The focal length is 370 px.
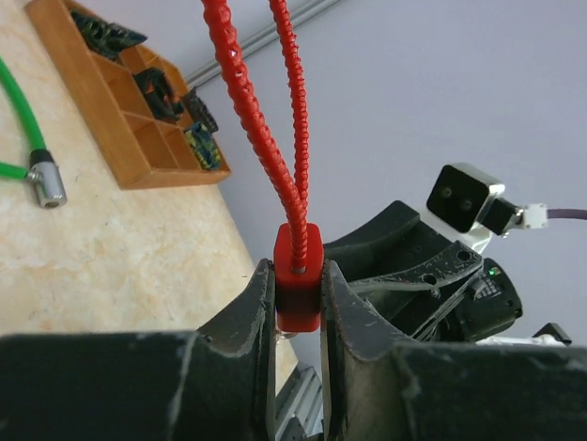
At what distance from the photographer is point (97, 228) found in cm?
39.6

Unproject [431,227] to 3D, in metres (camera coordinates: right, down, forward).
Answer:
(0.104, 0.005, 0.274)

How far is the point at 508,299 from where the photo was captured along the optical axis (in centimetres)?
28.8

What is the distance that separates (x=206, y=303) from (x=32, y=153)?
0.285 m

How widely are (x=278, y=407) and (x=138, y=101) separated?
20.85 inches

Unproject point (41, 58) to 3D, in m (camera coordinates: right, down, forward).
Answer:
(-0.307, -0.197, 0.448)

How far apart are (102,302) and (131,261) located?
7.4cm

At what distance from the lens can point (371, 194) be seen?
800 mm

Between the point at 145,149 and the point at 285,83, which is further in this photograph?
the point at 285,83

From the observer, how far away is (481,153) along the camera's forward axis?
75.6cm

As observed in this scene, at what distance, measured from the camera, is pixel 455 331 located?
0.286 meters

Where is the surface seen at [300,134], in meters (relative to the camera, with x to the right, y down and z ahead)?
(0.002, -0.030, 0.128)

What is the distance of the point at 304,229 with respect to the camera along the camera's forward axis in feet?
0.381

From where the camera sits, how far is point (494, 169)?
2.457ft

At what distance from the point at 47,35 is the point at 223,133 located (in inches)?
17.49

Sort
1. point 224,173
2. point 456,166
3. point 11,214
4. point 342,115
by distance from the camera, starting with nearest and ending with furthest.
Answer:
point 456,166 → point 11,214 → point 224,173 → point 342,115

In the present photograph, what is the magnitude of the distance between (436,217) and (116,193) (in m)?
0.376

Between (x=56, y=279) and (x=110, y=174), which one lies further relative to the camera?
(x=110, y=174)

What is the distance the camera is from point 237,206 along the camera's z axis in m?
0.863

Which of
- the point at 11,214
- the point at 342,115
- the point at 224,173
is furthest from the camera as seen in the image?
the point at 342,115

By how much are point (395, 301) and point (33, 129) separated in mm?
377

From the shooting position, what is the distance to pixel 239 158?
2.851ft
